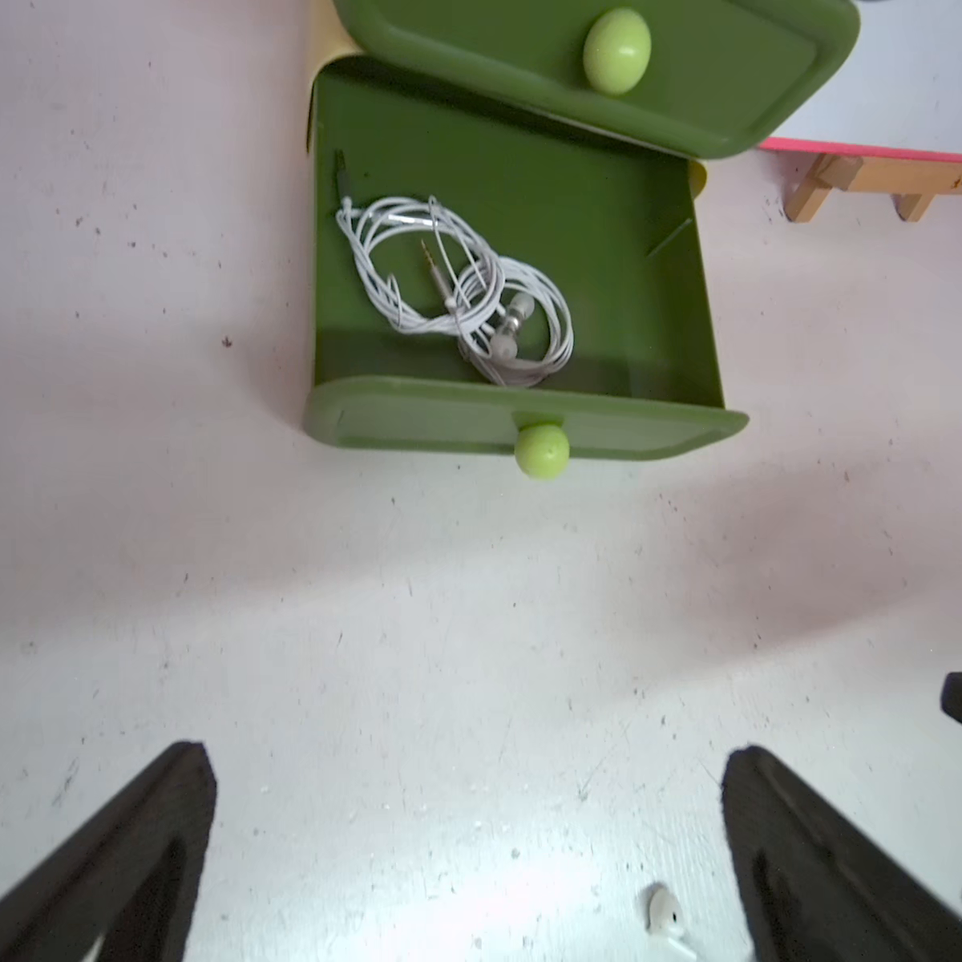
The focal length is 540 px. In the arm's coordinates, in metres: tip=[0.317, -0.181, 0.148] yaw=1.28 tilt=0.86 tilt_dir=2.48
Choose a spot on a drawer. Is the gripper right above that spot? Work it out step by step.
Drawer: at (742, 58)
Spot straight below the gripper: (348, 710)
Offset right in the image: about 0.112 m
Offset up in the image: about 0.226 m
Image right, in the arm's axes = (cos(yaw), sin(yaw)) = (cos(1.28), sin(1.28)) = (0.287, 0.958)
Image up, in the arm's axes = (-sin(yaw), cos(yaw)) = (-0.958, 0.287)
Move = offset right * image right + offset up * image up = 0.112 * (0.287, 0.958) + 0.226 * (-0.958, 0.287) = (-0.184, 0.172) m
Target = tip + move = (0.317, -0.181) + (-0.184, 0.172) = (0.133, -0.009) m
Length of the move = sqrt((-0.184)^2 + 0.172^2) = 0.252 m
Lined up (within 0.02 m)? 0.252 >= 0.02, so no
